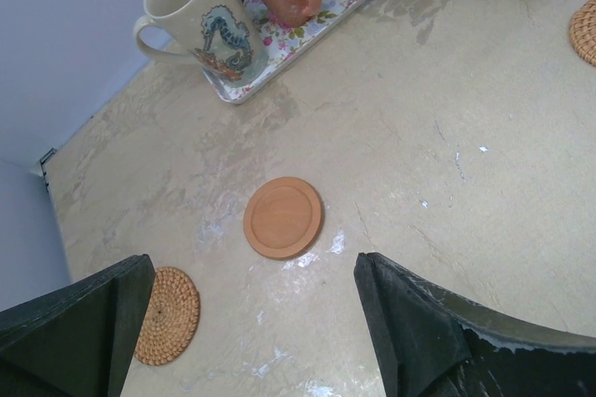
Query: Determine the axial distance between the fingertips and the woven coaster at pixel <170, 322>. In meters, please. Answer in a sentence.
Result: The forward offset of the woven coaster at pixel <170, 322> from the gripper's fingertips along the gripper's pointing direction is 0.084 m.
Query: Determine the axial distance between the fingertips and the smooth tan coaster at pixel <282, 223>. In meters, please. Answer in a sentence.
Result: The forward offset of the smooth tan coaster at pixel <282, 223> from the gripper's fingertips along the gripper's pointing direction is 0.154 m.
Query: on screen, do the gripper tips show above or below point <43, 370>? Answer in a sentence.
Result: The gripper tips appear above point <43, 370> in the image.
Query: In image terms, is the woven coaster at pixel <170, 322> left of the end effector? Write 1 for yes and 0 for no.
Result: 1
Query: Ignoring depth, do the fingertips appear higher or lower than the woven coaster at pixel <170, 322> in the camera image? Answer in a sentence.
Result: In the camera image, the fingertips appear higher than the woven coaster at pixel <170, 322>.
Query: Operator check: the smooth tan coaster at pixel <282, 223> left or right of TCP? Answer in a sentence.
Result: With respect to the fingers, the smooth tan coaster at pixel <282, 223> is located on the right.
